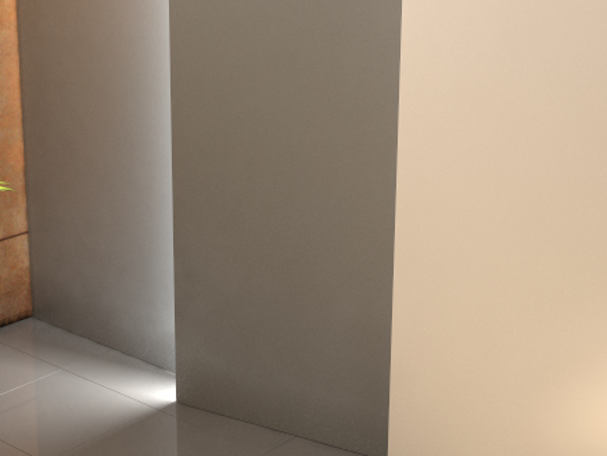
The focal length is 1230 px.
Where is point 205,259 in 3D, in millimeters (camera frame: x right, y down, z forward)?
(-264, 85, 3314)

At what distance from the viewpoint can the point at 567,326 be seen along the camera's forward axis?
253cm

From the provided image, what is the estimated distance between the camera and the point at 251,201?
319 centimetres

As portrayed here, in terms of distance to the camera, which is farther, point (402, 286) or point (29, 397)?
point (29, 397)

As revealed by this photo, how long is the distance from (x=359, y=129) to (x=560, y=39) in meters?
0.71

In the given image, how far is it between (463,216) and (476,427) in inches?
18.8

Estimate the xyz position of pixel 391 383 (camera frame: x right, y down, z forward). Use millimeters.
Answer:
(203, 357, 2864)

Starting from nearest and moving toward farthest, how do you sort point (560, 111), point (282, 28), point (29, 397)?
point (560, 111) < point (282, 28) < point (29, 397)

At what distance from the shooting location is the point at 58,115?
3.76 metres

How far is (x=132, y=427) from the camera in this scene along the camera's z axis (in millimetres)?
3355

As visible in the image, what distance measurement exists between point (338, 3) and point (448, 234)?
645 mm

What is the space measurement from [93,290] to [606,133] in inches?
77.3

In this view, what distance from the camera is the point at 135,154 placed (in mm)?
3573

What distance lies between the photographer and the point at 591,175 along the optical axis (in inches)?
94.9

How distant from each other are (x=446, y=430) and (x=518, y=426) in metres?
0.19

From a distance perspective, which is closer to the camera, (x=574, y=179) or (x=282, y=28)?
(x=574, y=179)

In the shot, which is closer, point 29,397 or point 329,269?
point 329,269

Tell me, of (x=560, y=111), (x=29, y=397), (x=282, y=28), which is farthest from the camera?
(x=29, y=397)

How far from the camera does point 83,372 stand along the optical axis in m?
3.69

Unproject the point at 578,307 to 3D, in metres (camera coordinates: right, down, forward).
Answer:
(0.55, 0.16, 2.50)

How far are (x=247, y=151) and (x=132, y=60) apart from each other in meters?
0.56

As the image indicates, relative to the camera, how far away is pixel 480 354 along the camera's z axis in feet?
8.80

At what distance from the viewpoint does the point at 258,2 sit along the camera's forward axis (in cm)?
302
